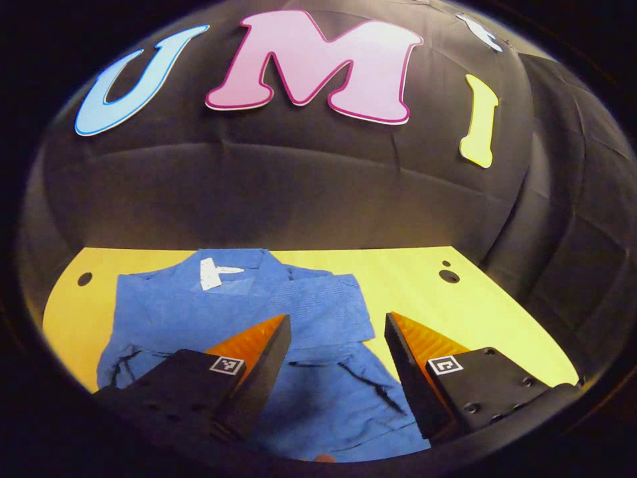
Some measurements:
Can you estimate how far the surface at <351, 105> is from the surface at <169, 200>?
Options: 0.209 m | 0.388 m | 0.112 m | 0.060 m
=> 0.388 m
What depth would a depth sensor at the camera report for the surface at <186, 201>?
Options: 0.213 m | 0.351 m
=> 0.351 m
Quick one: depth of the surface at <490, 263>?
Options: 0.170 m | 0.636 m | 0.329 m | 1.230 m
=> 0.636 m
does the surface at <444, 291> sit closer to the lens than the surface at <272, 91> does
Options: No | Yes
=> No
